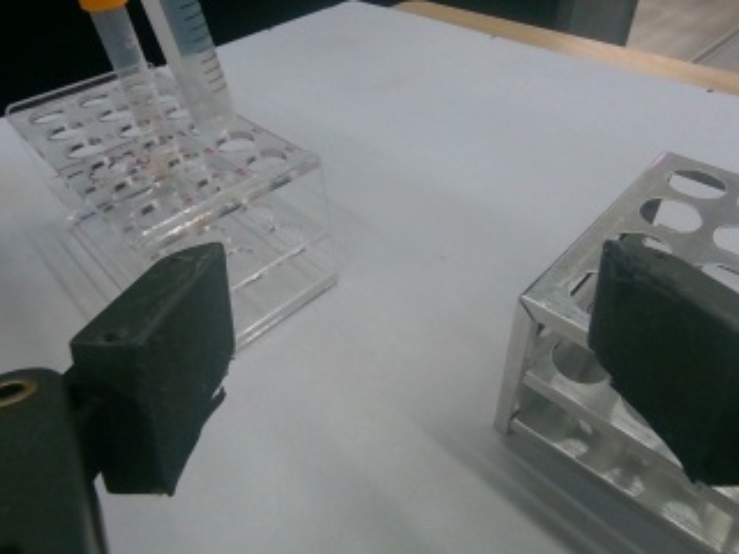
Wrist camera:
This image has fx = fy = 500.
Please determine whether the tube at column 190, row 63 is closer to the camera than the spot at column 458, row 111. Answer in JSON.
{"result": true}
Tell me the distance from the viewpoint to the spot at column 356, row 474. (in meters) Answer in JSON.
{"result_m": 0.180}
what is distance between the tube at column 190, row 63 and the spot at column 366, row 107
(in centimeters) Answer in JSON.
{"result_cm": 20.0}
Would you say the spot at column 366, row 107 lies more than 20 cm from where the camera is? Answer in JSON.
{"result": true}
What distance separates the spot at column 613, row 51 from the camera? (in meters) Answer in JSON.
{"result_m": 0.483}
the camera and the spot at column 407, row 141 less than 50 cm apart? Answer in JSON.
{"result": true}
